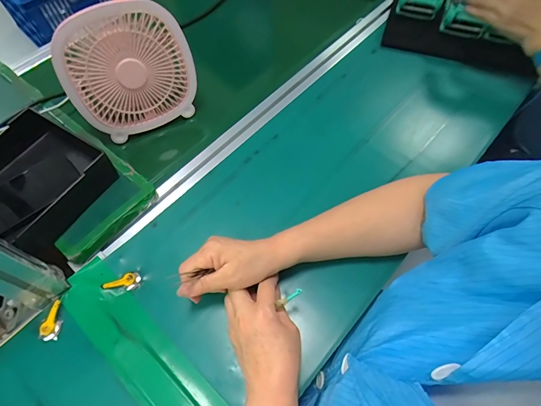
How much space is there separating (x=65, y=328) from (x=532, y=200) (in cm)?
50.8

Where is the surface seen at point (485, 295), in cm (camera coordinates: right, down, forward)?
(16.2, 7.0, 26.1)

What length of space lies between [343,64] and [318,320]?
478 millimetres

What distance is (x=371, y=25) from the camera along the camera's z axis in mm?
772

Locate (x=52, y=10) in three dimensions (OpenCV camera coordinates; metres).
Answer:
(-0.921, -0.810, 1.457)

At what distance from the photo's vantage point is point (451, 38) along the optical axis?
754 mm

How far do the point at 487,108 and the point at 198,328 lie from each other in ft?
2.054

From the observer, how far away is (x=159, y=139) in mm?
631

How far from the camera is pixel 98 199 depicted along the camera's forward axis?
51.2 cm

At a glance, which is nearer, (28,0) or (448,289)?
(448,289)

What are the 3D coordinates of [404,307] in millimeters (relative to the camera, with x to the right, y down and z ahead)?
(122, 95, 315)

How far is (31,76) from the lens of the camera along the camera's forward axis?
65.5 centimetres

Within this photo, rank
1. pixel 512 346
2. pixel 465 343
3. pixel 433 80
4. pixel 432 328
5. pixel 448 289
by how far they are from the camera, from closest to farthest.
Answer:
pixel 512 346, pixel 465 343, pixel 432 328, pixel 448 289, pixel 433 80

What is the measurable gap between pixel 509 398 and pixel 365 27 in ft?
2.544

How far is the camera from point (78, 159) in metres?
0.542

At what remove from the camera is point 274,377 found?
35.7cm

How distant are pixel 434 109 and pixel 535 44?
0.286m

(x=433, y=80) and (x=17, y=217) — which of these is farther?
(x=17, y=217)

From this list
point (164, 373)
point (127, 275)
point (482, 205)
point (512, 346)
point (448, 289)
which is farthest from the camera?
point (127, 275)

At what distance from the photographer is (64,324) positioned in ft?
1.410

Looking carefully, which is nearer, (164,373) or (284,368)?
(284,368)

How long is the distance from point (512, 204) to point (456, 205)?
8.4cm

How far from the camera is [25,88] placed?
63.2cm
